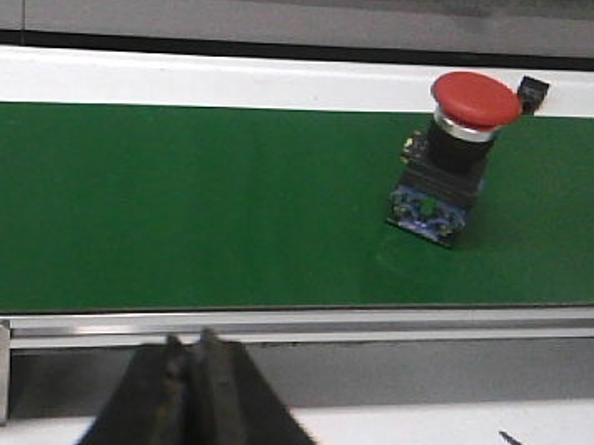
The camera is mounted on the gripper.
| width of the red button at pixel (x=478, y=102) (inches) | 1.6 |
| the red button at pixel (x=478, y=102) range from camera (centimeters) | 37.7 |
